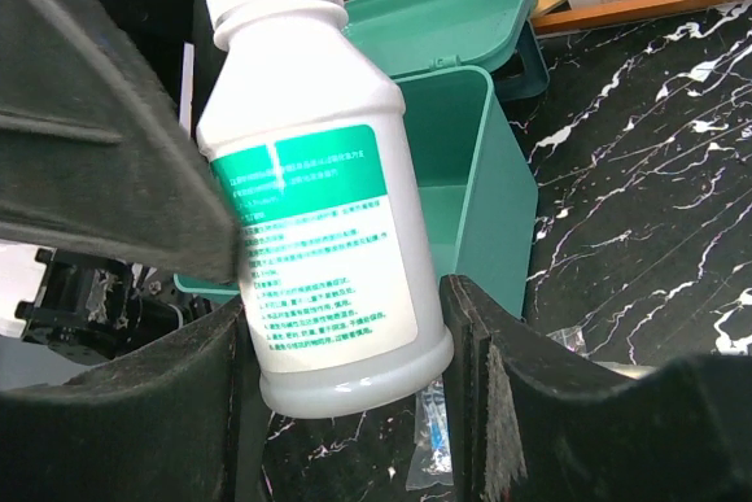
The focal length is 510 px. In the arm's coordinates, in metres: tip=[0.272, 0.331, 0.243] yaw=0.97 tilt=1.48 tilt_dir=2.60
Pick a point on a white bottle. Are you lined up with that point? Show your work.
White bottle: at (302, 136)
Going straight down, the gripper lands at: (363, 282)
Offset right in the picture ≈ 0.024 m (measured parallel to the ground, though from here the point appears left of the landing spot)
Offset up in the picture ≈ -0.004 m
Picture right, in the arm's axes = (cos(yaw), sin(yaw)) = (cos(0.97), sin(0.97)) = (0.565, 0.825)
Picture up, in the arm's axes = (-sin(yaw), cos(yaw)) = (-0.825, 0.565)
Move = offset right × picture right + offset up × picture up = 0.024 × (0.565, 0.825) + (-0.004) × (-0.825, 0.565) = (0.017, 0.018) m
Goal = tip + move = (0.272, 0.331) + (0.017, 0.018) = (0.289, 0.349) m
Length of the move = √(0.017² + 0.018²) = 0.025 m
Lined up (within 0.02 m)? 0.025 ≥ 0.02, so no
